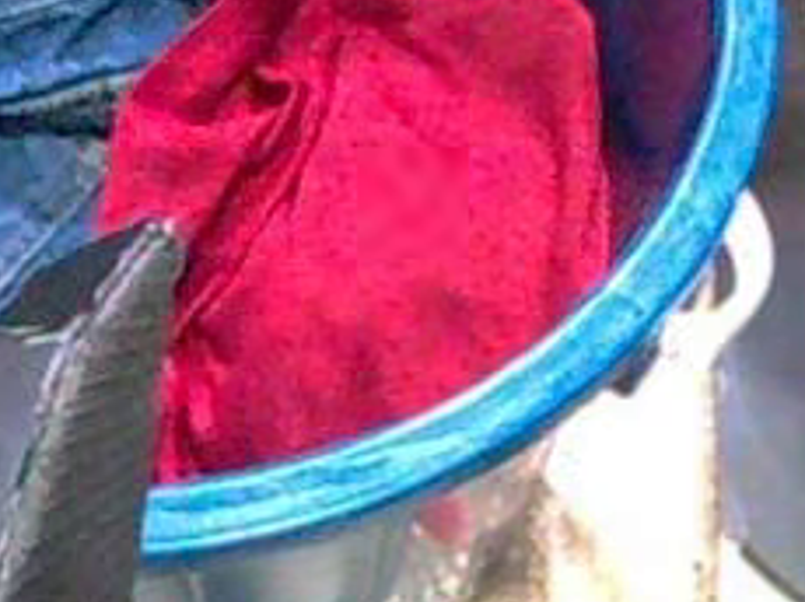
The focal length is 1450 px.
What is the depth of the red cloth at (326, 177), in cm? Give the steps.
Real span ≈ 15.4 cm
Opposite edges: (108, 194), (600, 157)
Span in the image = √((600 - 108)² + (194 - 157)²) = 493 px
Depth = focal length × real span / span in the image = 1450 × 15.4 / 493 = 45.3 cm
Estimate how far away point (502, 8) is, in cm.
47.7
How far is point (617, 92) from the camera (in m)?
0.450
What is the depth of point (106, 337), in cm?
9.4
